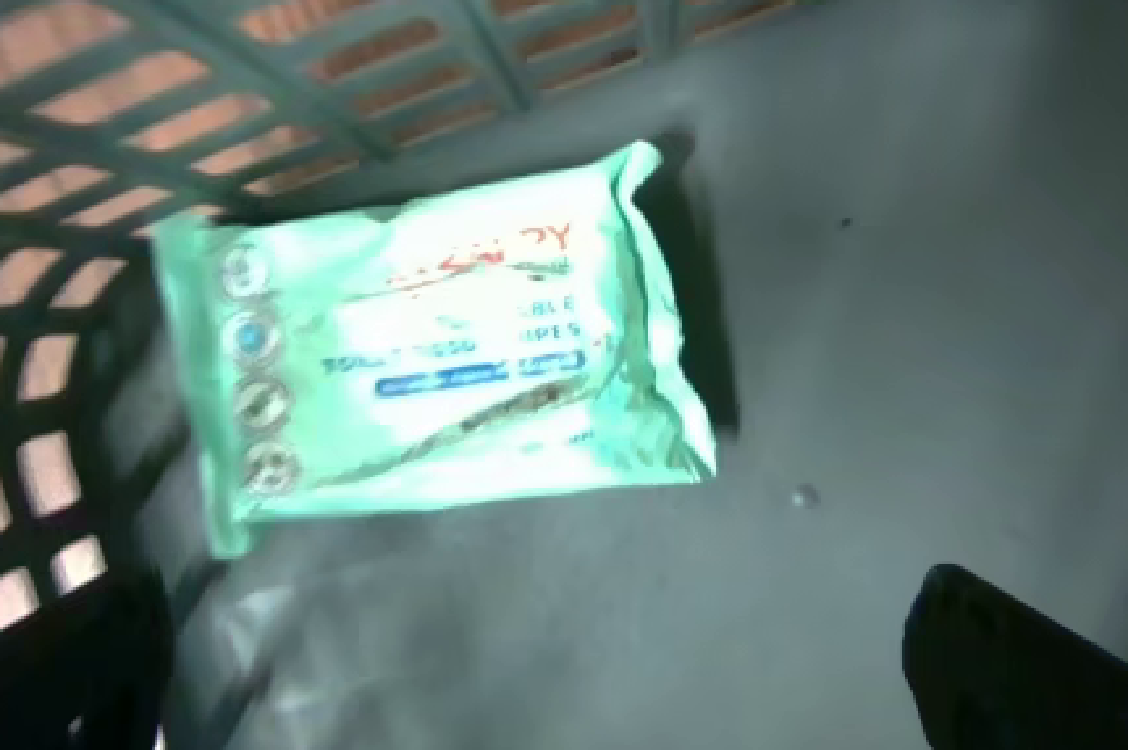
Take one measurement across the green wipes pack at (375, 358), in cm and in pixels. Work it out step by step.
True size ≈ 12.1 cm
Edge pixels: (184, 390), (676, 310)
Apparent size = √((676 - 184)² + (390 - 310)²) = 498 px
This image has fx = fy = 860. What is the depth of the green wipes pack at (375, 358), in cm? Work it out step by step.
Depth = focal length × true size / apparent size = 860 × 12.1 / 498 = 20.9 cm
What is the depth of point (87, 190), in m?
0.171
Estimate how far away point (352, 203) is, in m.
0.220
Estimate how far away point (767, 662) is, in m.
0.218
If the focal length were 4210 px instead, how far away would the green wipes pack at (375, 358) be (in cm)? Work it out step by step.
Depth = focal length × true size / apparent size = 4210 × 12.1 / 498 = 102.3 cm
